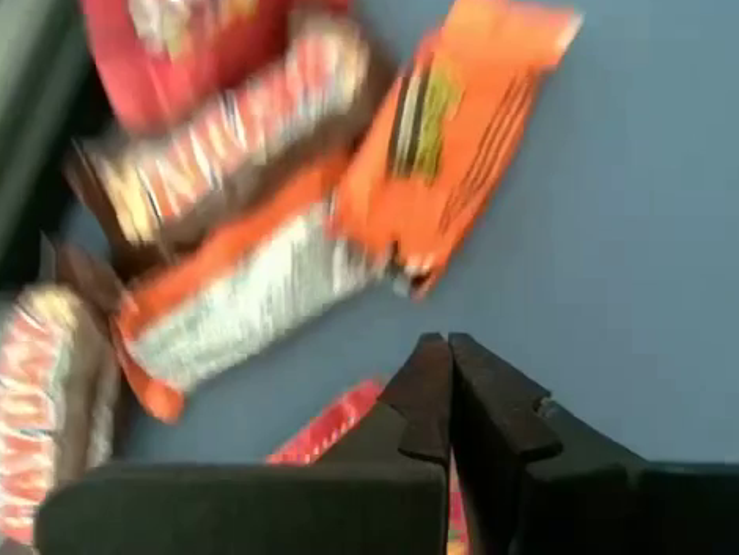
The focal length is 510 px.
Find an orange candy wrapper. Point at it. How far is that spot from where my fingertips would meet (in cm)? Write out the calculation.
Where the fingertips would meet: pixel (449, 366), depth ~ 11.0 cm
Orange candy wrapper: pixel (434, 156), depth ~ 12.0 cm
Forward = object depth - fingertip depth = 12.0 - 11.0 = 1.0 cm
Right of the fingertips ~ -0.2 cm
Down from the fingertips ~ -4.8 cm
Distance = sqrt(forward**2 + right**2 + down**2) = sqrt(1.0**2 + (-0.2)**2 + (-4.8)**2) = 4.9 cm
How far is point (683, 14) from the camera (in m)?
0.136
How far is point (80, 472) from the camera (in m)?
0.126
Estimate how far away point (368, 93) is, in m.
0.125
